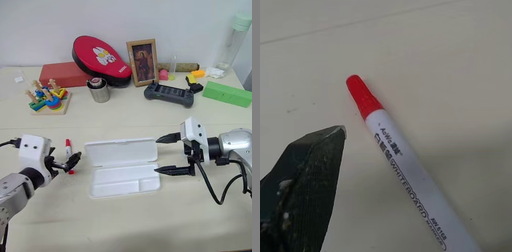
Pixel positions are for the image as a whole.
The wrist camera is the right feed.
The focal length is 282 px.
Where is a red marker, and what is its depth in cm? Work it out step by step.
Position in the image: (411, 185)
Endpoints: (404, 188), (428, 173)
Size in the image = √((428 − 404)² + (188 − 173)²) = 28 px
Actual size ≈ 1.4 cm
Distance from the camera = focal length × actual size ÷ size in the image = 282 × 1.4 ÷ 28 = 14.1 cm
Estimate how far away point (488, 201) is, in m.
0.139
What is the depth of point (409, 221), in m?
0.138
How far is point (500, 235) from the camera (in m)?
0.130
